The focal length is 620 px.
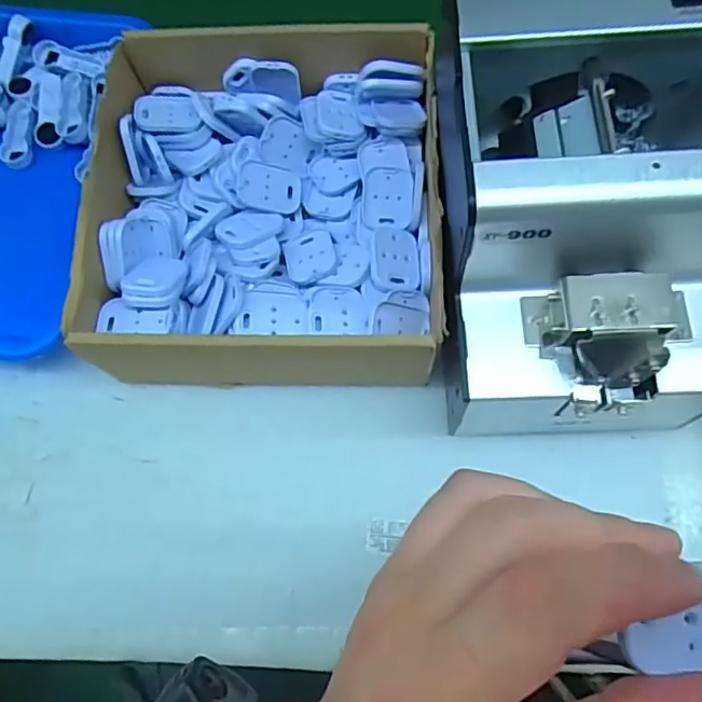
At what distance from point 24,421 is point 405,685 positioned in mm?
290

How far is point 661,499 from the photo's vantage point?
32.8 cm

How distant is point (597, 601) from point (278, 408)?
0.766 ft

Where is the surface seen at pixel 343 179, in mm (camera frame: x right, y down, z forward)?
(-5, -107, 388)

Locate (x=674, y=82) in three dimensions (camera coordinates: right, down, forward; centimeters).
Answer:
(15.0, -12.5, 28.8)

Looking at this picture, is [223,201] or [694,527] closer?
[694,527]

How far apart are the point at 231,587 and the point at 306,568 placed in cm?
4.0

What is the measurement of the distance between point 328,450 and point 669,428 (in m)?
0.185

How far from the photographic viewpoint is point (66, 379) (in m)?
0.372

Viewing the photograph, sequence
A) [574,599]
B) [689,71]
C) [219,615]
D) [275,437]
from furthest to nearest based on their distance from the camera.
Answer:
[275,437], [219,615], [689,71], [574,599]

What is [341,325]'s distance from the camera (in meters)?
0.332

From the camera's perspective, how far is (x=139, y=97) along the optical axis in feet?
1.255

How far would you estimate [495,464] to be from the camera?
0.342 m

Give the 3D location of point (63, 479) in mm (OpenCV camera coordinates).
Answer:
(-161, 72, 347)

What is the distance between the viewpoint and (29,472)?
35.1cm

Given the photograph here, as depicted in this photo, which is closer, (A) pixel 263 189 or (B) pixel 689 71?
(B) pixel 689 71

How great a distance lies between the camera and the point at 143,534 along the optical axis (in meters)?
0.333

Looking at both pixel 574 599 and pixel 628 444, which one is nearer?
pixel 574 599

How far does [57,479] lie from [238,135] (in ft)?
0.757

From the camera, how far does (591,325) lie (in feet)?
0.863

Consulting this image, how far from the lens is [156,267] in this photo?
1.146 feet

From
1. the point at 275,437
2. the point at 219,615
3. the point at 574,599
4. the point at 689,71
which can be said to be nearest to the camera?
the point at 574,599

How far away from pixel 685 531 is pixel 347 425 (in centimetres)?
18.4
